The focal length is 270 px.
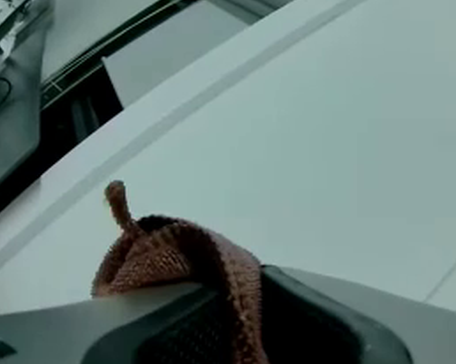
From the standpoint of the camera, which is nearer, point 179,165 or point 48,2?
point 179,165

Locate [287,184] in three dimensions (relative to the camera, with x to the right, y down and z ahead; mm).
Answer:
(85, 5, 382)

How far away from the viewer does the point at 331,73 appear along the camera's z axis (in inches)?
17.20

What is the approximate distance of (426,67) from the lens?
375 millimetres

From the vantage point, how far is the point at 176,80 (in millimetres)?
517

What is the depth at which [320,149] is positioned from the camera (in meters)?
0.386

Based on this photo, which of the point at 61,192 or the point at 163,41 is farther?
the point at 163,41

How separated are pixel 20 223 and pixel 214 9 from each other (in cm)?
100.8

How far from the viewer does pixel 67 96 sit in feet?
3.771

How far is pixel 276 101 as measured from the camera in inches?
17.71

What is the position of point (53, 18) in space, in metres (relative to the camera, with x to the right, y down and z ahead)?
(-1.318, -1.128, 1.572)

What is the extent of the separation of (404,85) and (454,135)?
123 mm

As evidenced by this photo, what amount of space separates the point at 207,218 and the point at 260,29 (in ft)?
1.333

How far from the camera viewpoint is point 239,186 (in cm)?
40.6

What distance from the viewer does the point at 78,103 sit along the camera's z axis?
1147 mm

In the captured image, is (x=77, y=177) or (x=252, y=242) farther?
(x=77, y=177)

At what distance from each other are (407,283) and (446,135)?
229 millimetres
